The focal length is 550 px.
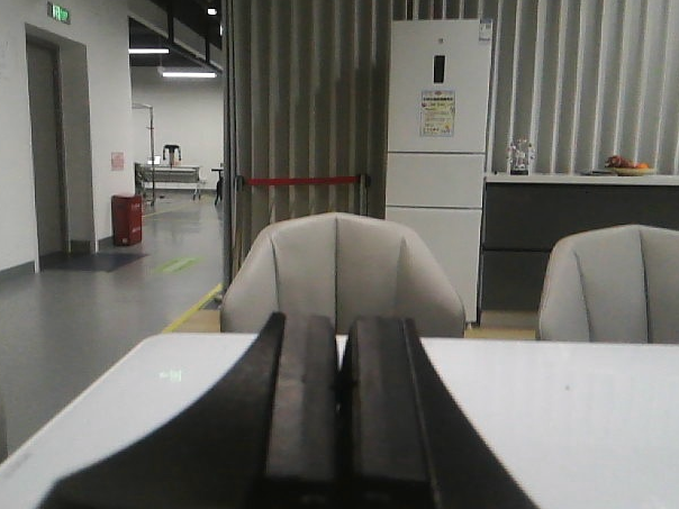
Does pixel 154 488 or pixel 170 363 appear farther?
pixel 170 363

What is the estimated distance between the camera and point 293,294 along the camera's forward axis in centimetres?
114.7

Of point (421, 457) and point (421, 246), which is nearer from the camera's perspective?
point (421, 457)

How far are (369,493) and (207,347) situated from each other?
81.4 centimetres

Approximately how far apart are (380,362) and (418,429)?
0.73 inches

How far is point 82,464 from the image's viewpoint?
536 millimetres

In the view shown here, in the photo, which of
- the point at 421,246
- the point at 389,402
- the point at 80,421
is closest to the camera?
the point at 389,402

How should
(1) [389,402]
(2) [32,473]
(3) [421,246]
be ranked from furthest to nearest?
(3) [421,246] → (2) [32,473] → (1) [389,402]

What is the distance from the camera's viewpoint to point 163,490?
0.213 ft

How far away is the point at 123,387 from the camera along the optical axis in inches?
28.04

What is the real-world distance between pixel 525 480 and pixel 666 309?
0.71 metres

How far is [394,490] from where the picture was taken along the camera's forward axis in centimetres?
7.1

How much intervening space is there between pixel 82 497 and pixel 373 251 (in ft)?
3.67

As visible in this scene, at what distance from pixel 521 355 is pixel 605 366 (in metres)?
0.11

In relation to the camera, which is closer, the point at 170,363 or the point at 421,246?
the point at 170,363

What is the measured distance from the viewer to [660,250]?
108.1 centimetres

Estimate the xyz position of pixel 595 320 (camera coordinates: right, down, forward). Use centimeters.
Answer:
(48.3, 12.5, 105.2)

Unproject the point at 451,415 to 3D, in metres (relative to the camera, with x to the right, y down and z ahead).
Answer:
(0.017, 0.025, 0.086)

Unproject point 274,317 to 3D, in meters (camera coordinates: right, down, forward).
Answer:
(-0.013, 0.013, 0.114)

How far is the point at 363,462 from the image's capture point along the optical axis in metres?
0.07

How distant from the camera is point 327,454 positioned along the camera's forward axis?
7.7cm

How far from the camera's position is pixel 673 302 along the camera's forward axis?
105.5cm
